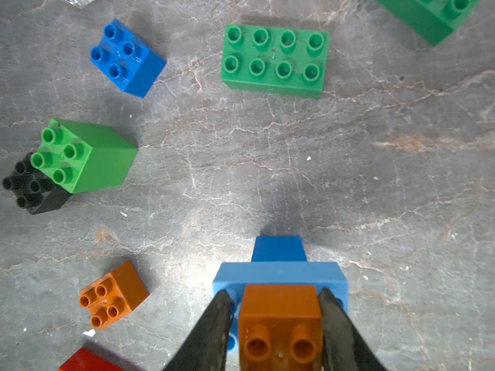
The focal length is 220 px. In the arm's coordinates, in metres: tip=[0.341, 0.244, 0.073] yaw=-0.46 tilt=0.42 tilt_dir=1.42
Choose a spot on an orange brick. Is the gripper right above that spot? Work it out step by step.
Orange brick: pixel (280, 314)
Where the gripper would land: (275, 299)
Gap right in the image ≈ 0.003 m
Gap up in the image ≈ 0.003 m
Image right, in the arm's axes = (cos(yaw), sin(yaw)) = (cos(-0.46), sin(-0.46)) = (0.896, -0.444)
Image up, in the arm's axes = (-sin(yaw), cos(yaw)) = (0.444, 0.896)
Move = gap right × image right + gap up × image up = 0.003 × (0.896, -0.444) + 0.003 × (0.444, 0.896) = (0.004, 0.001) m
New position = tip + move = (0.341, 0.244) + (0.004, 0.001) = (0.345, 0.245) m
Length of the move = √(0.004² + 0.001²) = 0.004 m
Lined up (within 0.02 m)? 0.004 < 0.02, so yes
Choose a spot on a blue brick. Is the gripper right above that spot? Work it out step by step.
Blue brick: pixel (278, 249)
Where the gripper would land: (275, 299)
Gap right in the image ≈ -0.004 m
Gap up in the image ≈ 0.002 m
Image right, in the arm's axes = (cos(yaw), sin(yaw)) = (cos(-0.46), sin(-0.46)) = (0.896, -0.444)
Image up, in the arm's axes = (-sin(yaw), cos(yaw)) = (0.444, 0.896)
Move = gap right × image right + gap up × image up = -0.004 × (0.896, -0.444) + 0.002 × (0.444, 0.896) = (-0.003, 0.004) m
New position = tip + move = (0.341, 0.244) + (-0.003, 0.004) = (0.338, 0.248) m
Length of the move = √((-0.003)² + 0.004²) = 0.005 m
Lined up (within 0.02 m)? 0.005 < 0.02, so yes
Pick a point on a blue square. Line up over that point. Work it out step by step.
Blue square: pixel (126, 57)
Where the gripper would land: (275, 299)
Gap right in the image ≈ -0.106 m
Gap up in the image ≈ 0.118 m
Image right, in the arm's axes = (cos(yaw), sin(yaw)) = (cos(-0.46), sin(-0.46)) = (0.896, -0.444)
Image up, in the arm's axes = (-sin(yaw), cos(yaw)) = (0.444, 0.896)
Move = gap right × image right + gap up × image up = -0.106 × (0.896, -0.444) + 0.118 × (0.444, 0.896) = (-0.043, 0.153) m
New position = tip + move = (0.341, 0.244) + (-0.043, 0.153) = (0.298, 0.397) m
Length of the move = √((-0.043)² + 0.153²) = 0.159 m
Lined up already (within 0.02 m)? 0.159 ≥ 0.02, so no
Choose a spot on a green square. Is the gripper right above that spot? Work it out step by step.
Green square: pixel (85, 155)
Where the gripper would land: (275, 299)
Gap right in the image ≈ -0.119 m
Gap up in the image ≈ 0.058 m
Image right, in the arm's axes = (cos(yaw), sin(yaw)) = (cos(-0.46), sin(-0.46)) = (0.896, -0.444)
Image up, in the arm's axes = (-sin(yaw), cos(yaw)) = (0.444, 0.896)
Move = gap right × image right + gap up × image up = -0.119 × (0.896, -0.444) + 0.058 × (0.444, 0.896) = (-0.081, 0.105) m
New position = tip + move = (0.341, 0.244) + (-0.081, 0.105) = (0.260, 0.349) m
Length of the move = √((-0.081)² + 0.105²) = 0.133 m
Lined up (within 0.02 m)? 0.133 ≥ 0.02, so no
